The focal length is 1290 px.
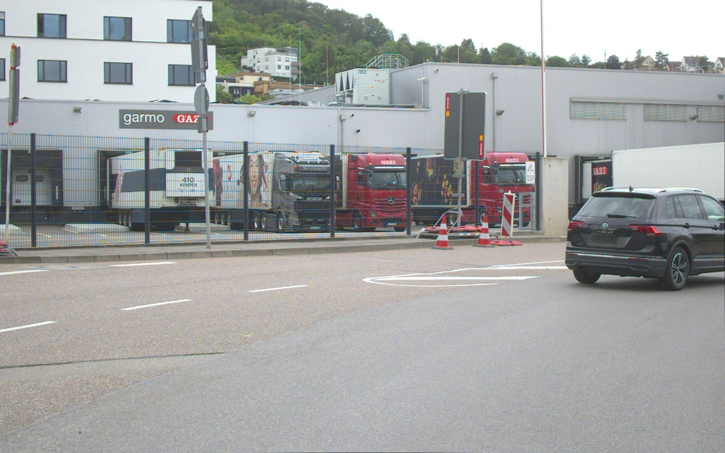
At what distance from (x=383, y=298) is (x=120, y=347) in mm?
6252

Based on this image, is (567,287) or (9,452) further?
(567,287)

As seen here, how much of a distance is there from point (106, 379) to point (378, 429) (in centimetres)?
277

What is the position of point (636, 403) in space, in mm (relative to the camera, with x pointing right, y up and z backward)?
(2145, -1400, -10040)

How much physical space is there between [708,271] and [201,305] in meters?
9.11

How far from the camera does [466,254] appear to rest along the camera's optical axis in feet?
89.5

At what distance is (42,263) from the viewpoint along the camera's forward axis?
2167 centimetres

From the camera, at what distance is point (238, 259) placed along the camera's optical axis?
23.7 meters

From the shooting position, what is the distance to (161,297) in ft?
54.9

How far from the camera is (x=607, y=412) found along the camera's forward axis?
378 inches

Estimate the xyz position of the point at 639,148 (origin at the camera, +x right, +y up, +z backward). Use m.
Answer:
(15.43, 4.01, -71.38)

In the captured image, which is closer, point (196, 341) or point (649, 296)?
point (196, 341)

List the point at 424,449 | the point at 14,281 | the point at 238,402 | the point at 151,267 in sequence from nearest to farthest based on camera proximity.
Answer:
the point at 424,449 < the point at 238,402 < the point at 14,281 < the point at 151,267

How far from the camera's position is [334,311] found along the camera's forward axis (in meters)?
15.9

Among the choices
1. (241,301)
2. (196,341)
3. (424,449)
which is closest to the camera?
(424,449)

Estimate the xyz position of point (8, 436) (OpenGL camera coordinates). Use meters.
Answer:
(-2.14, -1.30, -7.87)

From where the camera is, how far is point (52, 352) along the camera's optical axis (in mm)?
11594

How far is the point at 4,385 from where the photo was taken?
9778mm

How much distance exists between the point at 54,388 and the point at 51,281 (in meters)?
9.19

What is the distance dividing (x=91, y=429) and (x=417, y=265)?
15805mm

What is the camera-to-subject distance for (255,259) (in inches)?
938

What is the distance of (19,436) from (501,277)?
14.8 meters

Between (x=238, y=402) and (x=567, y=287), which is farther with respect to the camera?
(x=567, y=287)
